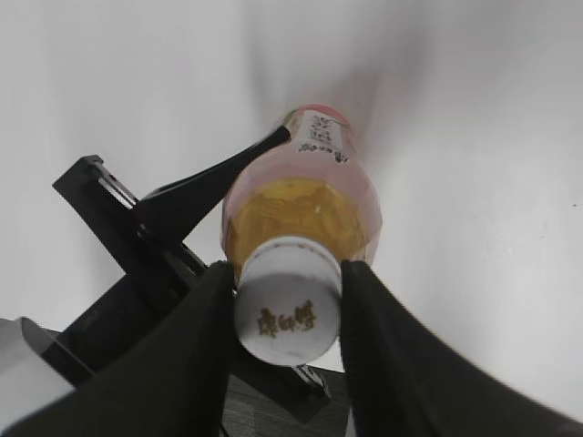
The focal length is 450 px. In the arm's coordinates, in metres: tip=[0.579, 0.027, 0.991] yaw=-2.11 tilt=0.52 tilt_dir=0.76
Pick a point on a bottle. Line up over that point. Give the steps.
Bottle: pixel (301, 201)
Where the gripper would land: (289, 295)
Gap right in the picture ≈ -0.006 m (as if seen from straight overhead; perspective puts the point's pixel right of the landing spot)
Gap up in the picture ≈ 0.021 m
Picture right, in the arm's axes = (cos(yaw), sin(yaw)) = (cos(-2.11), sin(-2.11)) = (-0.513, -0.858)
Picture up, in the arm's axes = (-sin(yaw), cos(yaw)) = (0.858, -0.513)
Move = gap right * picture right + gap up * picture up = -0.006 * (-0.513, -0.858) + 0.021 * (0.858, -0.513) = (0.021, -0.006) m
Target = tip + move = (0.579, 0.027) + (0.021, -0.006) = (0.600, 0.021) m
Distance to move = sqrt(0.021^2 + (-0.006)^2) = 0.022 m
Lined up before the move (within 0.02 m)? 0.022 >= 0.02, so no
